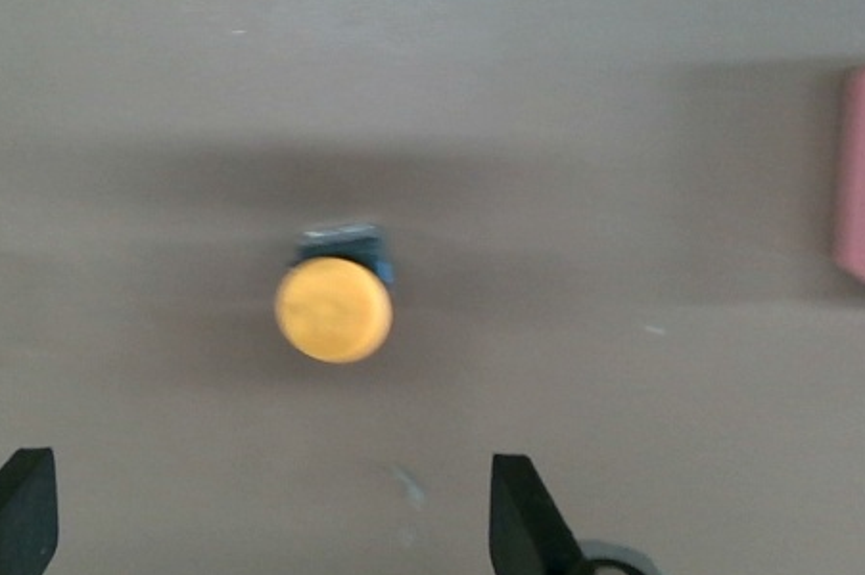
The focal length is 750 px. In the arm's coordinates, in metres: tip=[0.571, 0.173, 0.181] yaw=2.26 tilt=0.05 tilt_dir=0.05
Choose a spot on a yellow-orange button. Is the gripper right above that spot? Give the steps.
Yellow-orange button: pixel (334, 309)
Going straight down, the gripper lands at: (305, 320)
Error right in the image ~ 0.011 m
Error up in the image ~ 0.005 m
Image right, in the arm's axes = (cos(yaw), sin(yaw)) = (cos(2.26), sin(2.26)) = (-0.636, 0.772)
Image up, in the arm's axes = (-sin(yaw), cos(yaw)) = (-0.772, -0.636)
Move = error right * image right + error up * image up = 0.011 * (-0.636, 0.772) + 0.005 * (-0.772, -0.636) = (-0.011, 0.005) m
Goal = tip + move = (0.571, 0.173) + (-0.011, 0.005) = (0.560, 0.178) m
Length of the move = sqrt((-0.011)**2 + 0.005**2) = 0.012 m
Lined up (within 0.02 m)? 0.012 < 0.02, so yes
